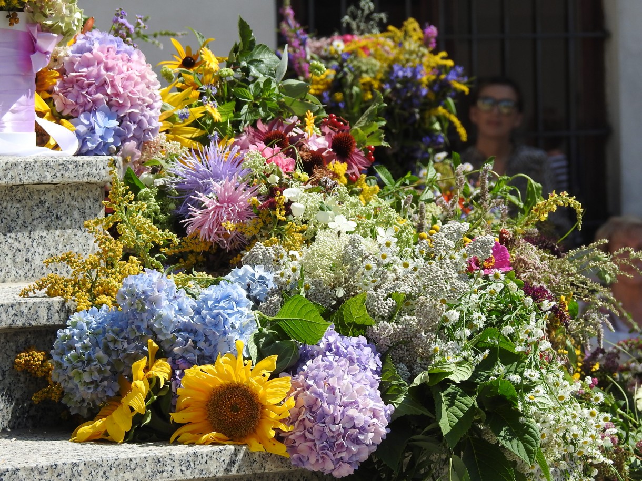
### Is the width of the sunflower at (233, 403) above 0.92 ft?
no

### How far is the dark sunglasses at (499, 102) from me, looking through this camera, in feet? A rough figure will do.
approximately 12 ft

